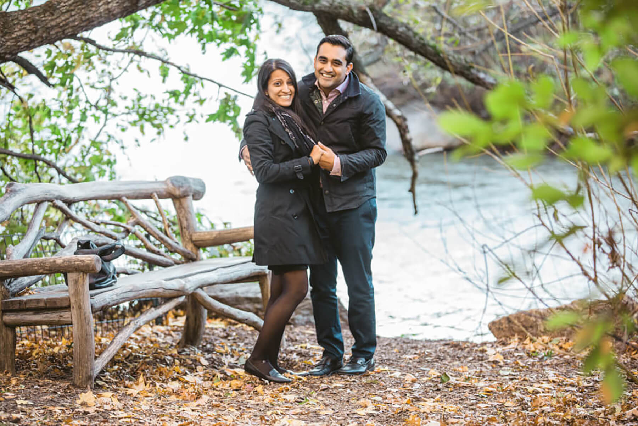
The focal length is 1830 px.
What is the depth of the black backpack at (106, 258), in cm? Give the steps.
Opposite edges: (74, 253), (123, 253)
Real size ≈ 25.0 cm
Apparent size = 123 - 74 = 49 px
Distance = focal length × real size / apparent size = 1830 × 25.0 / 49 = 933.7 cm
